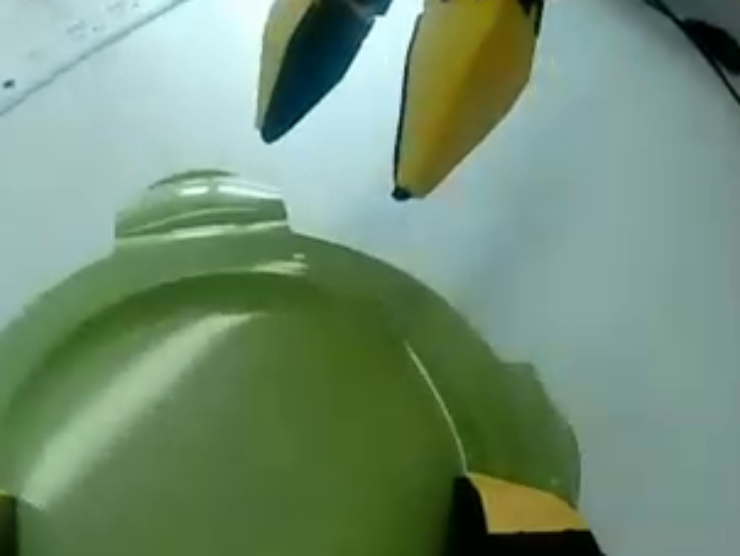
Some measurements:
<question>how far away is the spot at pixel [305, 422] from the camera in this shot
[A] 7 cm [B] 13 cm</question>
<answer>B</answer>
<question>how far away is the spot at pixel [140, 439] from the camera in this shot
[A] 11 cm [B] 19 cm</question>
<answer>A</answer>
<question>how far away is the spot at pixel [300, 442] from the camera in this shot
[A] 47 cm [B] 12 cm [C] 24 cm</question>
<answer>B</answer>
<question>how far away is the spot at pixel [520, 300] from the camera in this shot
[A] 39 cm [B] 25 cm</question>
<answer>B</answer>
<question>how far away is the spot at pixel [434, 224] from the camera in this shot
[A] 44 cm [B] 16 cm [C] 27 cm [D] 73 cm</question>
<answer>C</answer>
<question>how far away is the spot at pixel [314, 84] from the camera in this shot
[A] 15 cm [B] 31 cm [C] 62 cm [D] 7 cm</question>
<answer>A</answer>
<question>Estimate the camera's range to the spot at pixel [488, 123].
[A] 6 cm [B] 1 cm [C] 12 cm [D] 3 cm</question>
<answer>C</answer>
